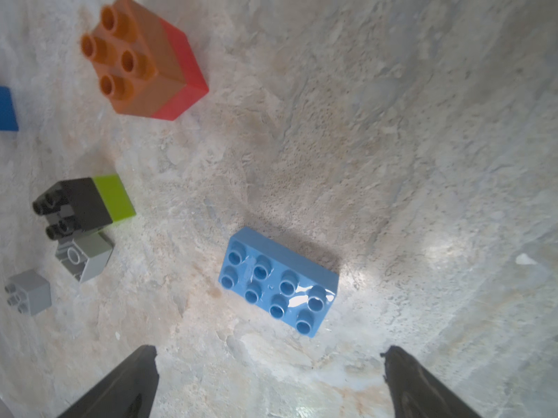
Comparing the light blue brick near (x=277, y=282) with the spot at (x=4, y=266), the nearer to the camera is the light blue brick near (x=277, y=282).
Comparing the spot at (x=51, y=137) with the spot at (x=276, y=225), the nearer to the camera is the spot at (x=276, y=225).
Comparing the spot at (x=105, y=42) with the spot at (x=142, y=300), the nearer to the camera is the spot at (x=105, y=42).
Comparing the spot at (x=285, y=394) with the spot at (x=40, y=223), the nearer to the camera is the spot at (x=285, y=394).
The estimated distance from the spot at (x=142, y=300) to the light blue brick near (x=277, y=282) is 14.6 centimetres.
